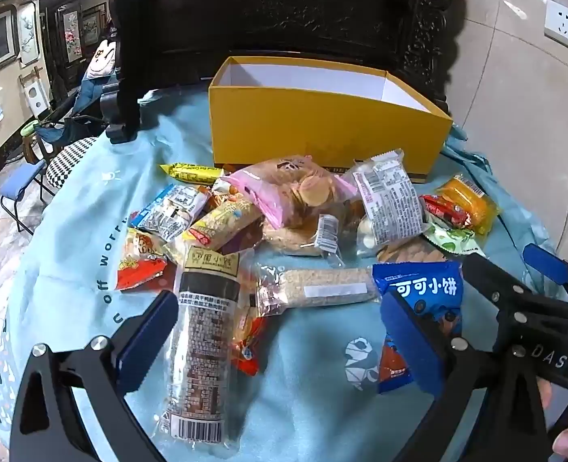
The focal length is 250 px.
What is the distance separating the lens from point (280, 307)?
0.186 meters

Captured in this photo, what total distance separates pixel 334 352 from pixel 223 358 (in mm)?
92

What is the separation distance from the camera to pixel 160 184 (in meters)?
0.293

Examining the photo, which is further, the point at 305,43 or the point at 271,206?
the point at 305,43

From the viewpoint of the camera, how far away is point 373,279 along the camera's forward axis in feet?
0.691

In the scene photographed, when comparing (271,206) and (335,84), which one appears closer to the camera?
(271,206)

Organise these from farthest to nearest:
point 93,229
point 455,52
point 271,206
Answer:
point 455,52
point 93,229
point 271,206

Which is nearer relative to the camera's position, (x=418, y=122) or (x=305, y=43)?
(x=418, y=122)

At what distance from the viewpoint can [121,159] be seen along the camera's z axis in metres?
0.334

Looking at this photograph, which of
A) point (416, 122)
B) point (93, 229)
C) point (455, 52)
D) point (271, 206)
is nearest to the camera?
point (271, 206)

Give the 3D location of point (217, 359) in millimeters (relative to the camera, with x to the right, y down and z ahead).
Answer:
(-44, 87, 147)

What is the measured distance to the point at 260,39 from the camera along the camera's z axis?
1.419 feet

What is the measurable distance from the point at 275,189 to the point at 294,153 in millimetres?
119

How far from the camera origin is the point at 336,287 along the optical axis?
0.640ft

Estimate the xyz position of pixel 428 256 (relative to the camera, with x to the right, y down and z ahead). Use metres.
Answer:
(0.152, 0.028, 0.229)

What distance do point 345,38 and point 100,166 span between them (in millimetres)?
586

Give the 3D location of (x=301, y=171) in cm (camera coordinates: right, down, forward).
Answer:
(1.6, -5.4, 22.2)

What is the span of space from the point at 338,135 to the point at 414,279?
18.9 centimetres

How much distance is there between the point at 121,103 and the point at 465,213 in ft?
1.849

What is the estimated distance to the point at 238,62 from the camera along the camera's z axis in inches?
15.10

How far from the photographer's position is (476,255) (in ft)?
0.375

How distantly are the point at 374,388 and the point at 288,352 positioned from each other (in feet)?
0.261

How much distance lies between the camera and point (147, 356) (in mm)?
73
